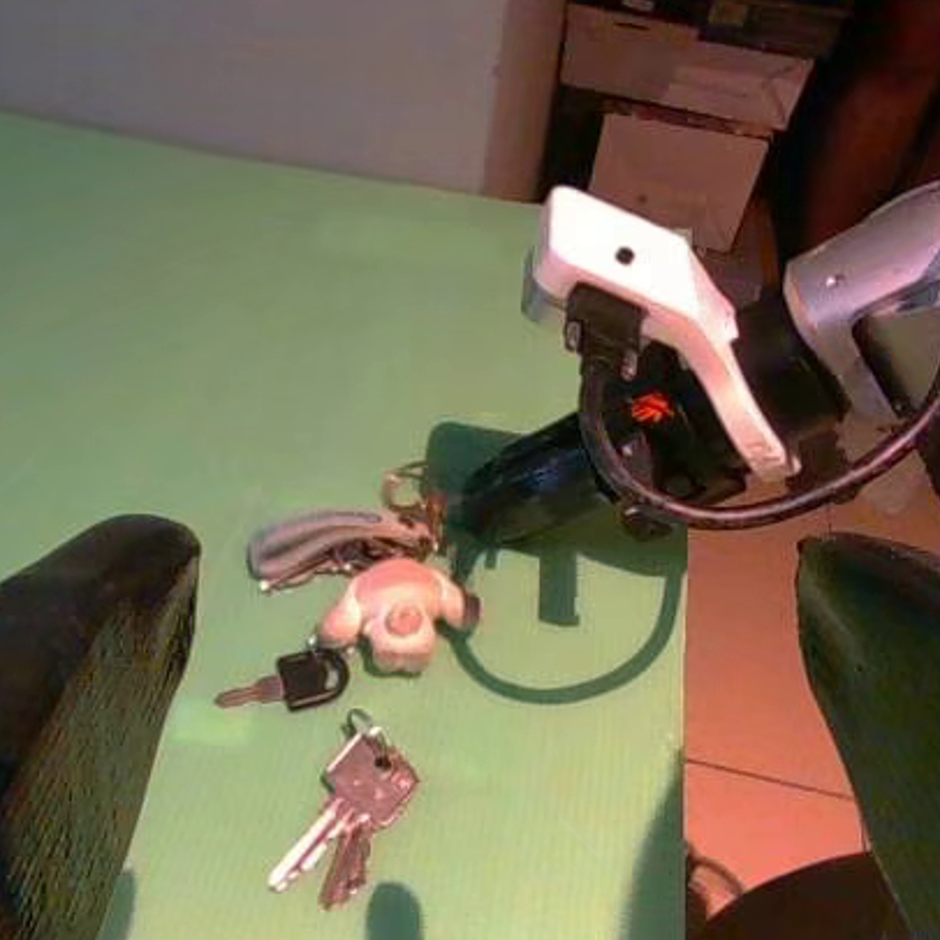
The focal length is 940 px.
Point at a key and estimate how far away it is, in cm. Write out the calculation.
Location: (309, 677)
Edges: (219, 696), (346, 670)
Size in pixels = sqrt((346 - 219)**2 + (696 - 670)**2) = 130 px
Real size ~ 4.0 cm
Distance from the camera = focal length * real size / size in pixels = 940 * 4.0 / 130 = 28.9 cm
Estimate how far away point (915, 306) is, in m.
0.252
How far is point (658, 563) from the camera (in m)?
0.340
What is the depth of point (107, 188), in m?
0.484
